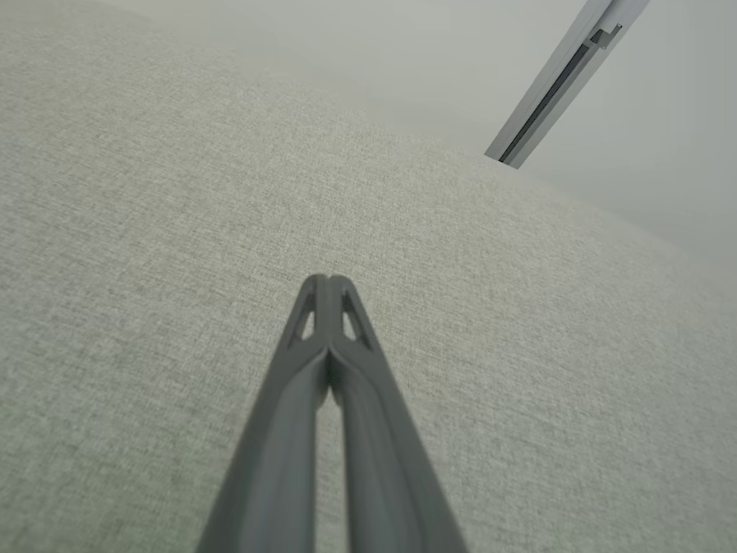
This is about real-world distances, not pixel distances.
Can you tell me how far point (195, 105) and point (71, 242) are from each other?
14.4 cm

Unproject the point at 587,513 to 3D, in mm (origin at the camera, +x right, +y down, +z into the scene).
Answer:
(85, 93, 163)

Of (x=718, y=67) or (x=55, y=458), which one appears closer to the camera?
(x=55, y=458)

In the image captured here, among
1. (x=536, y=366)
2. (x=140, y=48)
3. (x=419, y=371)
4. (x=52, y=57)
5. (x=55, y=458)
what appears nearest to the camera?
(x=55, y=458)

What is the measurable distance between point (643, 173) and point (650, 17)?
251mm

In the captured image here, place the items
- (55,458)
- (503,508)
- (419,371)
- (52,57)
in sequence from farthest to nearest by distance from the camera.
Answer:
(52,57), (419,371), (503,508), (55,458)

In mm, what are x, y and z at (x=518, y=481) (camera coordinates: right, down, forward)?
(57, 79, 160)

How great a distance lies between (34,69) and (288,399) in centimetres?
28.6

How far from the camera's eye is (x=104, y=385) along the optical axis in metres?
0.124

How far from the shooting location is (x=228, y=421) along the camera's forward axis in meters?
0.133

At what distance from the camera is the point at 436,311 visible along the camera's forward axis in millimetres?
203

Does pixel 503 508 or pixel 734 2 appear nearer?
pixel 503 508

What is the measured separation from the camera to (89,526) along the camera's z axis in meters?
0.103

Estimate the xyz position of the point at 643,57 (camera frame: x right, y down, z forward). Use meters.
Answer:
(0.406, -0.323, 0.593)

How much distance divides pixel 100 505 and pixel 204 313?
0.069m

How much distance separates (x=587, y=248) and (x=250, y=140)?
26.1 centimetres

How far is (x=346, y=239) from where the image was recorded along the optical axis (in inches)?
8.41

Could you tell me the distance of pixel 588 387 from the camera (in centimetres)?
20.9

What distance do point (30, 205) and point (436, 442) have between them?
0.626 ft

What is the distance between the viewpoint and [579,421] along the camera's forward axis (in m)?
0.192

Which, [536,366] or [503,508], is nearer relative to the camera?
[503,508]

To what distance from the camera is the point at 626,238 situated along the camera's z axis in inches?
14.31

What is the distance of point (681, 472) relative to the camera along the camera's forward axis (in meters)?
0.197
